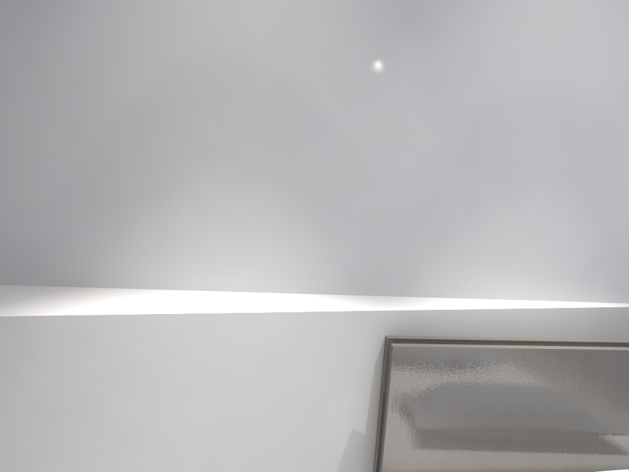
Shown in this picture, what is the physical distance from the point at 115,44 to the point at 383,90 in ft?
2.49

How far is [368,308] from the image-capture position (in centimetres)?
161

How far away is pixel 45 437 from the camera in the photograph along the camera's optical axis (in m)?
1.43

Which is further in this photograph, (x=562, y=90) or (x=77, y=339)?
(x=562, y=90)

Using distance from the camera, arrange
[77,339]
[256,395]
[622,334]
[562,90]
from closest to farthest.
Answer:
[77,339] < [256,395] < [562,90] < [622,334]

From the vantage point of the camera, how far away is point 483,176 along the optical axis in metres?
1.70

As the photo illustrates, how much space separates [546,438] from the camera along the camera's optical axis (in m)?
1.65

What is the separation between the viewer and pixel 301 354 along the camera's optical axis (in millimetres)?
1562

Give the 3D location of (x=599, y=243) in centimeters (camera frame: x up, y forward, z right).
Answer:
(-3, 180, 95)

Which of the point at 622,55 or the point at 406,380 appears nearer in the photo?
the point at 406,380

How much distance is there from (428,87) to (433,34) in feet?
0.50

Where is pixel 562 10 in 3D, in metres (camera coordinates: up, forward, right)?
(0.67, 1.63, 0.74)

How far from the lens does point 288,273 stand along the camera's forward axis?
1.68 m

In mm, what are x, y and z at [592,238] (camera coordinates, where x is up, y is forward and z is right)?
(-7, 1798, 917)

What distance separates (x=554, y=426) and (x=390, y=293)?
2.07ft

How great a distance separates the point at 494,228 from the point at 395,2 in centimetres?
75

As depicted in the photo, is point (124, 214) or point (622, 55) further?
point (622, 55)

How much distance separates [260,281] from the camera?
1.67 m

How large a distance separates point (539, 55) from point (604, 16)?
229 mm

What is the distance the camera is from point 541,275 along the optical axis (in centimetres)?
180

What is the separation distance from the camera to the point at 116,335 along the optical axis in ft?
4.65

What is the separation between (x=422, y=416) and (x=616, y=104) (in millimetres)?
1141

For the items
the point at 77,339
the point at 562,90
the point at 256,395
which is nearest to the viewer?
the point at 77,339
